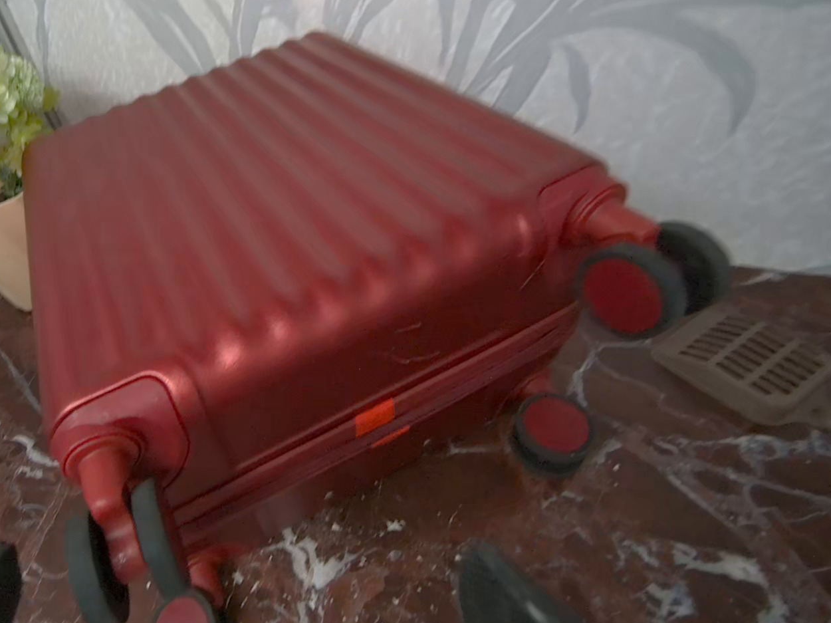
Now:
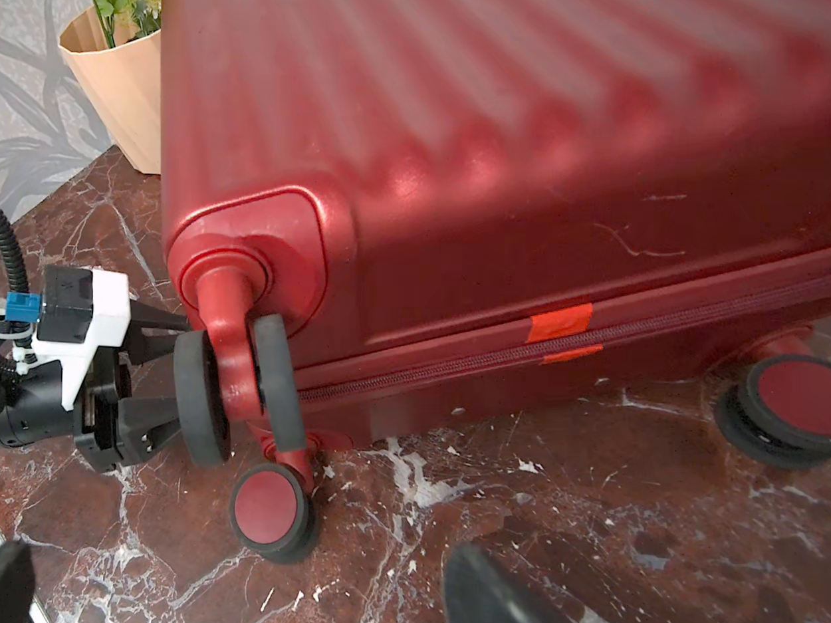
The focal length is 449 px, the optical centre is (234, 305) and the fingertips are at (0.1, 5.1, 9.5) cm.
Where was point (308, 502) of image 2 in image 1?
[220, 617]
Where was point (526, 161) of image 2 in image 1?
[308, 324]
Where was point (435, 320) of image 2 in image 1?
[284, 438]
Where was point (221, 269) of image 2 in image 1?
[97, 451]
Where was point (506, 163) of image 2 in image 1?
[296, 327]
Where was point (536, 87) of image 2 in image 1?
[309, 268]
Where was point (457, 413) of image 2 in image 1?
[328, 497]
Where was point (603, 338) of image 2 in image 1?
[408, 420]
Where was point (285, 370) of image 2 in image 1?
[159, 535]
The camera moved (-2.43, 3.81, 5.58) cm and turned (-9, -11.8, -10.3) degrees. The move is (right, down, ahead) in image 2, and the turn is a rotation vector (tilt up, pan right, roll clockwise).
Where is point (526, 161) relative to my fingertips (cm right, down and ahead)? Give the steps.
Same point in image 1: (308, 324)
Lens distortion: small
Without the rotation = (308, 324) rotated by (9, 11.8, 10.3) degrees = (409, 275)
Disparity in x = 409 - 526 = -117 px
Pixels from centre = 409 - 234 = 175 px
Depth = (focal length * move right - pixels from centre * move ahead) / disparity = (449 * (-2.43) - 175 * 5.58) / (-117) = (-1091.07 - 976.5) / (-117) = -2067.57 / (-117) = 17.7 cm
Right of the camera ≈ 11.5 cm
Down from the camera ≈ -5.3 cm
Offset = (right, down, depth) - fingertips = (11.5, -5.3, 17.7) - (0.1, 5.1, 9.5) = (11.4, -10.4, 8.2) cm
Between the fingers? no
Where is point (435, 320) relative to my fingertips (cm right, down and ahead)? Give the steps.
Same point in image 1: (284, 438)
Lens distortion: small
Without the rotation = (284, 438) rotated by (9, 11.8, 10.3) degrees = (358, 383)
Disparity in x = 358 - 435 = -77 px
Pixels from centre = 358 - 234 = 124 px
Depth = (focal length * move right - pixels from centre * move ahead) / disparity = (449 * (-2.43) - 124 * 5.58) / (-77) = (-1091.07 - 691.92) / (-77) = -1782.99 / (-77) = 23.2 cm
Right of the camera = (x - centre x) * depth / focal length = (435 - 234) * 23.2 / 449 = 10.4 cm
Down from the camera = (y - centre y) * depth / focal length = (320 - 305) * 23.2 / 449 = 0.8 cm
Offset = (right, down, depth) - fingertips = (10.4, 0.8, 23.2) - (0.1, 5.1, 9.5) = (10.3, -4.3, 13.7) cm
Between the fingers? no
